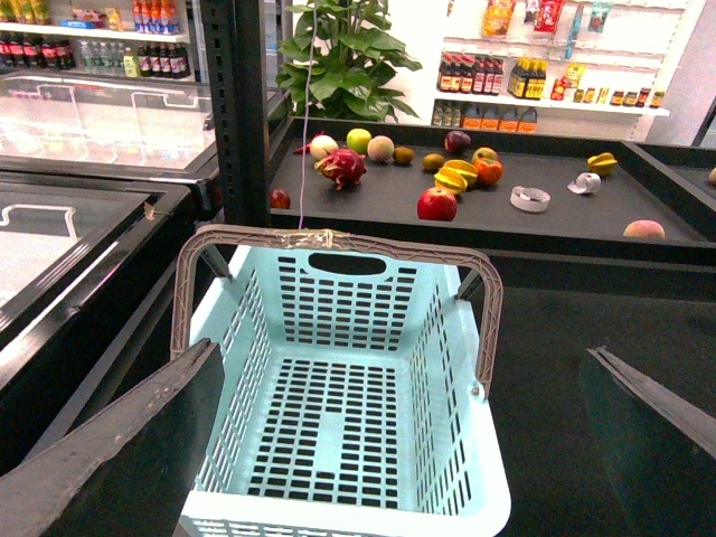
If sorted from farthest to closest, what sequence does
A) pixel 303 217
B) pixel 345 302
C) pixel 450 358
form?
1. pixel 303 217
2. pixel 345 302
3. pixel 450 358

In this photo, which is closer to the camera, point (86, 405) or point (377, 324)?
point (86, 405)

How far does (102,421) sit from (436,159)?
1.423 meters

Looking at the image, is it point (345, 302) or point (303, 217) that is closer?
point (345, 302)

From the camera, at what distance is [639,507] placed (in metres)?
0.083

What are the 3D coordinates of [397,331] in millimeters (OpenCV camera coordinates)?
(62, 88, 687)

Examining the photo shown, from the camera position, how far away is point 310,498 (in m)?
0.510

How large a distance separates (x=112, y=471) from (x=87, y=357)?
569 mm

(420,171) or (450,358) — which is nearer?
(450,358)

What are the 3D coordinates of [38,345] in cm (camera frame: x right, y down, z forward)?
(-33.8, 7.5, 46.8)

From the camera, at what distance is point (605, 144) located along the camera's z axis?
1.584 metres

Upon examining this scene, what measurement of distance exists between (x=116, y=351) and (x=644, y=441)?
0.627 meters

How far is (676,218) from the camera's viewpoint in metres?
1.264

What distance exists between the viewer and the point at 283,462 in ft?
1.826

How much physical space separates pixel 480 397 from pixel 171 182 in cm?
69.9

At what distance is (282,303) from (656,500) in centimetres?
60.9

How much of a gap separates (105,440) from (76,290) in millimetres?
580

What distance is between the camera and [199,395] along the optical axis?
0.287 ft

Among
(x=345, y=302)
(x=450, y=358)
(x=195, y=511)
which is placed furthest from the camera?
(x=345, y=302)

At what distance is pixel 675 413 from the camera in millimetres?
75

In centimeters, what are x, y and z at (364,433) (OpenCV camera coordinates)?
(0.9, 21.0, 59.0)

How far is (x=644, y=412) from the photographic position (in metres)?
0.080

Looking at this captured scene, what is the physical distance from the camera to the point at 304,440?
57.6 cm
